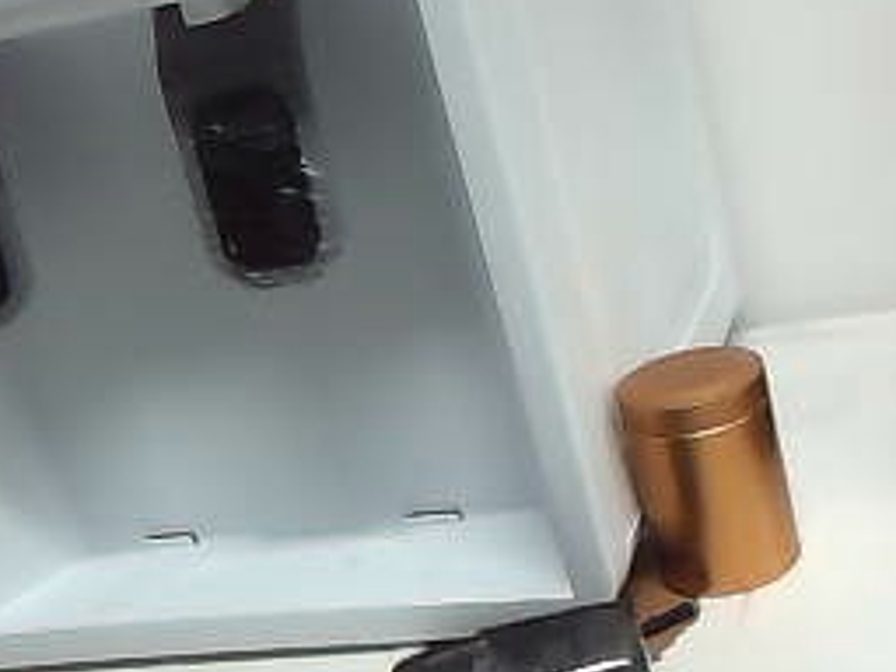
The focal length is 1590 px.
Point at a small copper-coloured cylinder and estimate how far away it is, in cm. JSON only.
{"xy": [708, 474], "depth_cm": 46.3}
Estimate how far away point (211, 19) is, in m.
0.414
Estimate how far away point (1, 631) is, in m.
0.538
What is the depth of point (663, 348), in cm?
53.7
